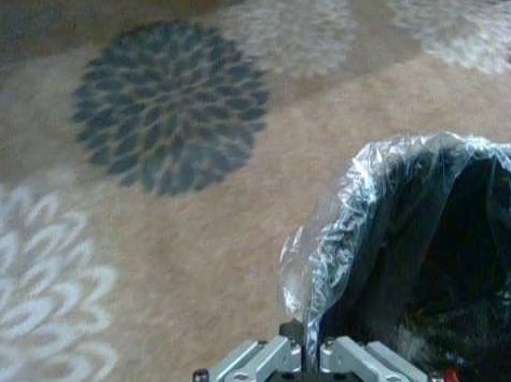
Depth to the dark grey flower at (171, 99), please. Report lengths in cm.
68.2
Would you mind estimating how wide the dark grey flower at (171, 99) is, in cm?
35.0
